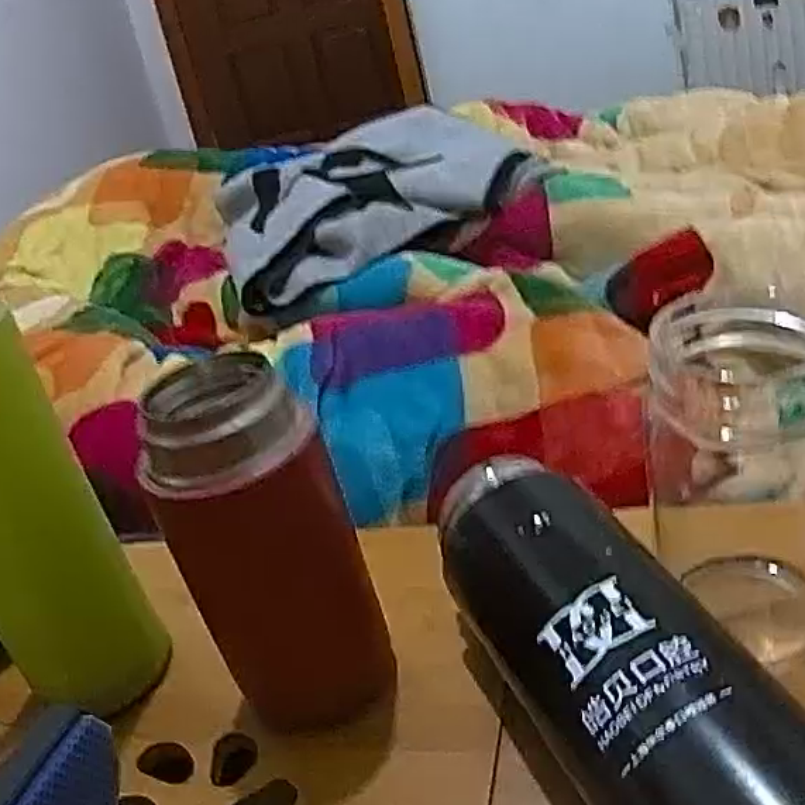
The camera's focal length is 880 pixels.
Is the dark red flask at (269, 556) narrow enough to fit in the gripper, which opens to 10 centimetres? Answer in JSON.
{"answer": true}
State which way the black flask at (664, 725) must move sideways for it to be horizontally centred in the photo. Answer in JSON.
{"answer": "left"}
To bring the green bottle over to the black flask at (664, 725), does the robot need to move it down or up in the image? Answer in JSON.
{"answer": "down"}
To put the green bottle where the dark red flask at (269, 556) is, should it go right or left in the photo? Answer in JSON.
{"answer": "right"}
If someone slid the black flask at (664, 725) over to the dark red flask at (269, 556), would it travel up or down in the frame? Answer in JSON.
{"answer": "up"}
